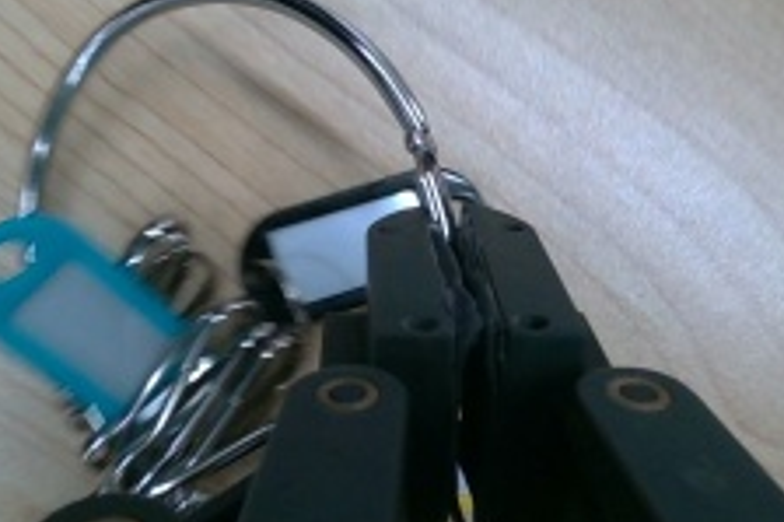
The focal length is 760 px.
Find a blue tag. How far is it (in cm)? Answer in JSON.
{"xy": [68, 310], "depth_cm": 12.8}
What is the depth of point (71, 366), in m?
0.129
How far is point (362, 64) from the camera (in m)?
0.146
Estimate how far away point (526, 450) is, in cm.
8.1
